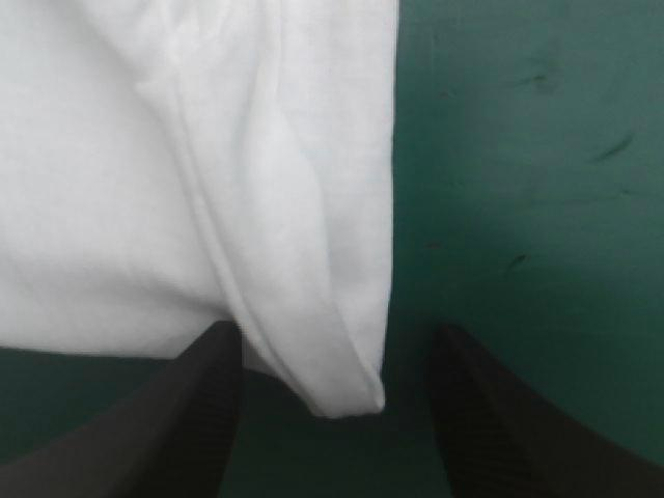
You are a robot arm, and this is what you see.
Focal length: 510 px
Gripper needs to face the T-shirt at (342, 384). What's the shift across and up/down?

You'd go 0.1 in right and 0.1 in down.

